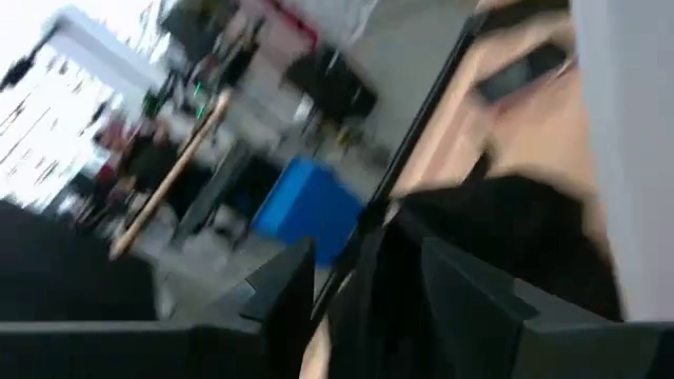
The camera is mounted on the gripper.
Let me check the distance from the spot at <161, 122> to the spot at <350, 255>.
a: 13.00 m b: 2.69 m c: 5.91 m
b
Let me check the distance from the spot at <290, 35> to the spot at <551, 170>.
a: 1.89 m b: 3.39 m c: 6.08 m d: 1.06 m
b
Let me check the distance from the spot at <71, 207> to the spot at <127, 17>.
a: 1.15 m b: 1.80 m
b
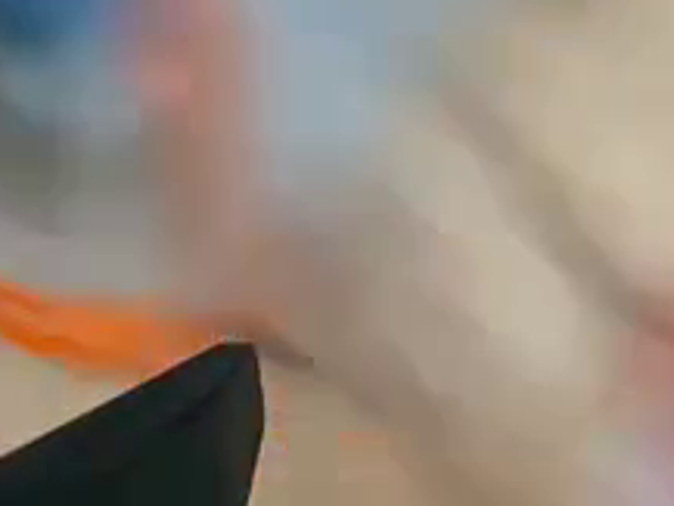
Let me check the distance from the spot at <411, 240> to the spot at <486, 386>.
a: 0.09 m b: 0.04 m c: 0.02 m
b
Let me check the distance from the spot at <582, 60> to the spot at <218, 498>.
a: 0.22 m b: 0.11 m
a
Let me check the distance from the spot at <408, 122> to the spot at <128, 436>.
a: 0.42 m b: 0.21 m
b
